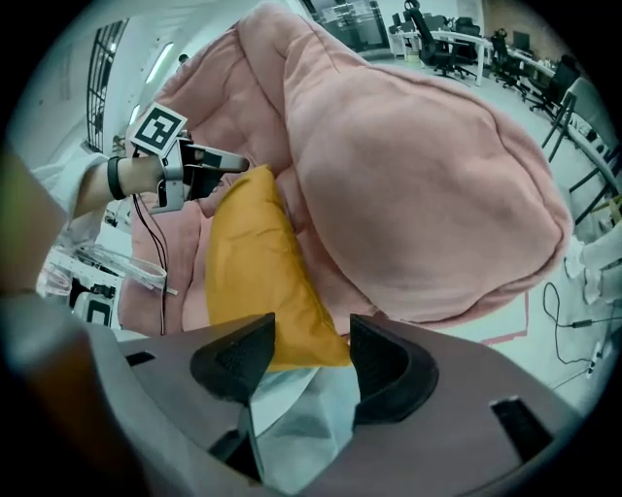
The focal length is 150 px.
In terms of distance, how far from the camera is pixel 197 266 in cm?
32.0

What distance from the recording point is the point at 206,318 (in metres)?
0.241

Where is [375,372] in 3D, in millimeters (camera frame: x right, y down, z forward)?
(36, 71, 62)

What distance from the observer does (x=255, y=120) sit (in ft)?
0.959

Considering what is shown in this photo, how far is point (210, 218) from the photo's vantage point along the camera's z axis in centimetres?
40.2

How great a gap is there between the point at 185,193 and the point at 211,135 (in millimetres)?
274

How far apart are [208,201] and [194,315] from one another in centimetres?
32.7

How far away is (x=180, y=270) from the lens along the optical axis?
0.288 metres

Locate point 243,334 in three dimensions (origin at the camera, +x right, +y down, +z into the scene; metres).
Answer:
(-0.034, 0.045, 0.063)

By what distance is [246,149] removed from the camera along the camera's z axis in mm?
338

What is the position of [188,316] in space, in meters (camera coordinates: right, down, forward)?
(-0.273, 0.159, 0.248)

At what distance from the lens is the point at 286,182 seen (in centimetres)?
31.7

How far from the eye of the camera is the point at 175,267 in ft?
0.918

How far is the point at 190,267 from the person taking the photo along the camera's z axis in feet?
1.034

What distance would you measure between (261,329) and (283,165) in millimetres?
367
